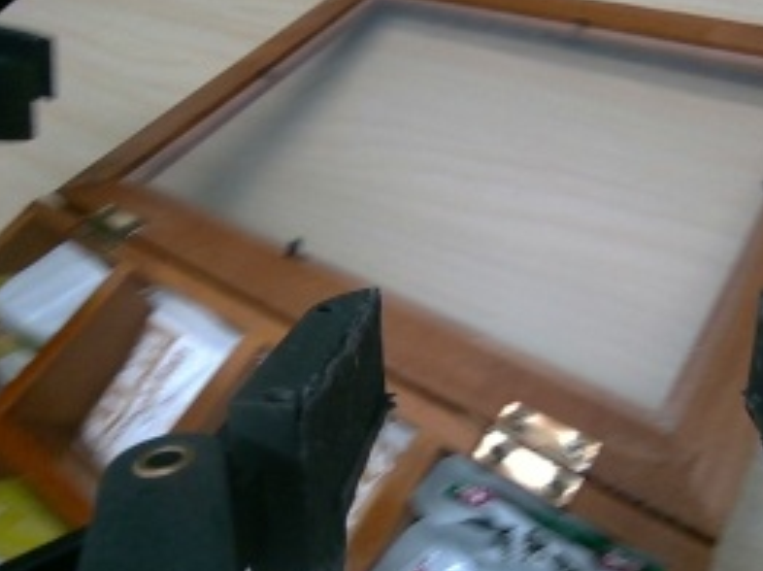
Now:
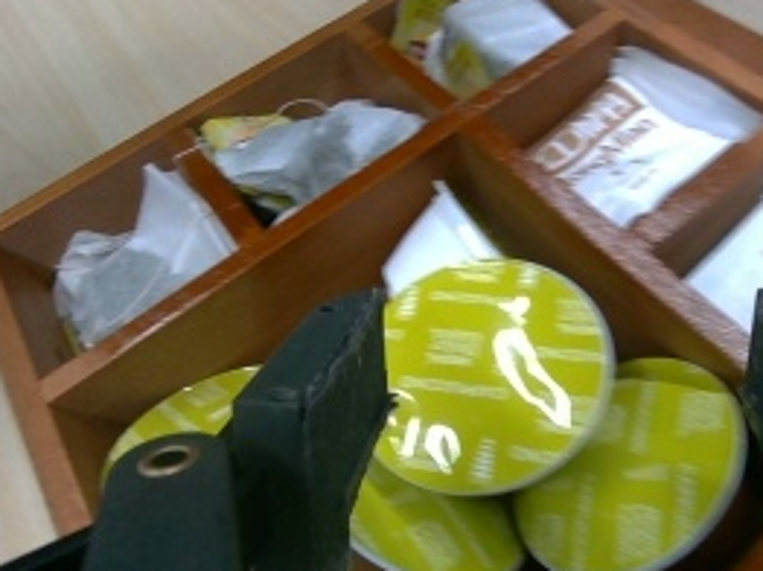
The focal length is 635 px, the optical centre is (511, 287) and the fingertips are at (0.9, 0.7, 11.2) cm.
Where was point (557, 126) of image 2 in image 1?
[112, 380]
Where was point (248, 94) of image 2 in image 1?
out of view
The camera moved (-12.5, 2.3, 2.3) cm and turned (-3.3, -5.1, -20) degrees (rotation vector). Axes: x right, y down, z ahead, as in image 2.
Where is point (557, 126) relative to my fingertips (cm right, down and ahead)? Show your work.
Match in image 1: (112, 380)
Lens distortion: small
Corrected for the turn = (112, 380) rotated by (3.3, 5.1, 20) degrees = (185, 215)
Disparity in x = 185 - 557 = -372 px
Pixels from centre = 185 - 511 = -326 px
Depth = (focal length * move right - pixels from centre * move ahead) / disparity = (635 * (-12.5) - (-326) * 2.3) / (-372) = (-7937.5 - (-749.8)) / (-372) = -7187.7 / (-372) = 19.3 cm
Right of the camera = (x - centre x) * depth / focal length = (557 - 511) * 19.3 / 635 = 1.4 cm
Down from the camera = (y - centre y) * depth / focal length = (126 - 287) * 19.3 / 635 = -4.9 cm
From the fingertips = (right, down, depth) - fingertips = (1.4, -4.9, 19.3) - (0.9, 0.7, 11.2) = (0.5, -5.6, 8.1) cm
If I closed now, would that point be between the fingertips? no
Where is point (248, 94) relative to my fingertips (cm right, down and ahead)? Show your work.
Match in image 1: out of view, so can't triangulate
Depth by eye ≈ 19.6 cm
Right of the camera = (x - centre x) * depth / focal length = (248 - 511) * 19.6 / 635 = -8.1 cm
Down from the camera = (y - centre y) * depth / focal length = (94 - 287) * 19.6 / 635 = -6.0 cm
From the fingertips = (right, down, depth) - fingertips = (-8.1, -6.0, 19.6) - (0.9, 0.7, 11.2) = (-9.0, -6.7, 8.4) cm
If I closed now, would that point be between the fingertips? no
